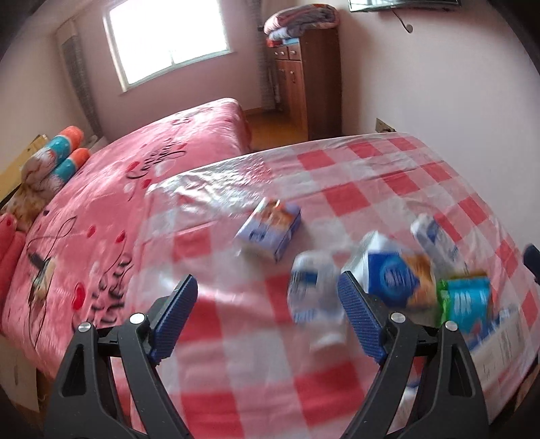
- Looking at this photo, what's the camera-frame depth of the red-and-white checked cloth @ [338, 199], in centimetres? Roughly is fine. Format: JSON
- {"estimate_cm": 29}
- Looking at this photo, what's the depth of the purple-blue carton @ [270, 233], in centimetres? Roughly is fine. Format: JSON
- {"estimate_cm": 23}
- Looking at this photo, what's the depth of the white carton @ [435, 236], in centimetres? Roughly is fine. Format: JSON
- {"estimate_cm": 17}
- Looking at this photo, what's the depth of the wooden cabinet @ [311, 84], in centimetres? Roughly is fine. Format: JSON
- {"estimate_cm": 124}
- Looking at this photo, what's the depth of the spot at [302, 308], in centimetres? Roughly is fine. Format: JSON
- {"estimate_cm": 17}
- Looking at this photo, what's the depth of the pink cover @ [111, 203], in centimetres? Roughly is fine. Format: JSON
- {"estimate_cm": 60}
